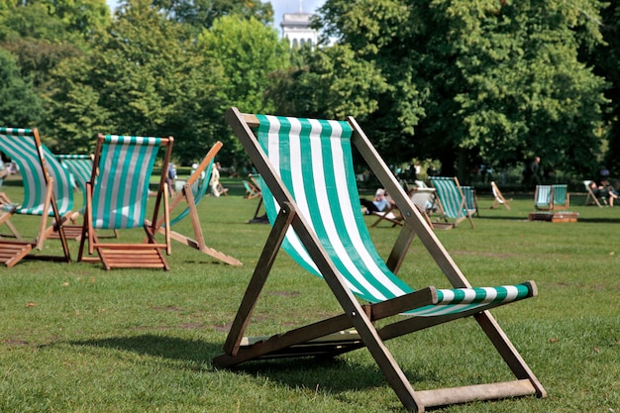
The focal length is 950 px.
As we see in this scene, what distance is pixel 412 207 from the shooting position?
4.59 meters

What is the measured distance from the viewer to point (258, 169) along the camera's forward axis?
433 cm

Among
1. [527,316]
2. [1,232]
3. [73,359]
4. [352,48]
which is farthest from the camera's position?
[352,48]

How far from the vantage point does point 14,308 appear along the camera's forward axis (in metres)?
6.11

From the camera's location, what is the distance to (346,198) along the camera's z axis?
15.9 feet

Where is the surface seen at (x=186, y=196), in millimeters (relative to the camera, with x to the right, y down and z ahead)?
(-1277, -103, 9789)

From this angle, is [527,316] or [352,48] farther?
[352,48]

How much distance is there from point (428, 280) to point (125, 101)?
4260 cm

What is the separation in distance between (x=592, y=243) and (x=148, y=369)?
33.1 ft

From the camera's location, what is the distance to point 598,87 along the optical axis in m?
32.3

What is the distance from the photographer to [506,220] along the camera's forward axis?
66.2 ft

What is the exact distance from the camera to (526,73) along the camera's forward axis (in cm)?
3247

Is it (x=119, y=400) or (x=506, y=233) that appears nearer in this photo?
(x=119, y=400)

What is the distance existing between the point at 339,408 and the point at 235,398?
0.43m

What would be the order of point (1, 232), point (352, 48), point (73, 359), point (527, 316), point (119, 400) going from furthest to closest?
1. point (352, 48)
2. point (1, 232)
3. point (527, 316)
4. point (73, 359)
5. point (119, 400)

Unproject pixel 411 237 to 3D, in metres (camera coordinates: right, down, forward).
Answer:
(0.50, 0.15, 4.68)

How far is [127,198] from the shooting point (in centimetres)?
881

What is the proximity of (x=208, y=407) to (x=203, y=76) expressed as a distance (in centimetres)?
5073

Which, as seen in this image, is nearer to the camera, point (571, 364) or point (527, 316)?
point (571, 364)

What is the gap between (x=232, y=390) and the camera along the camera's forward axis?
13.0 ft

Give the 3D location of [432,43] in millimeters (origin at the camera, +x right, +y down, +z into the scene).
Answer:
(4390, -5866, 33938)

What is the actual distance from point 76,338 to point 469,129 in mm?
27772

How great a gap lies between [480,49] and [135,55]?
23.2 meters
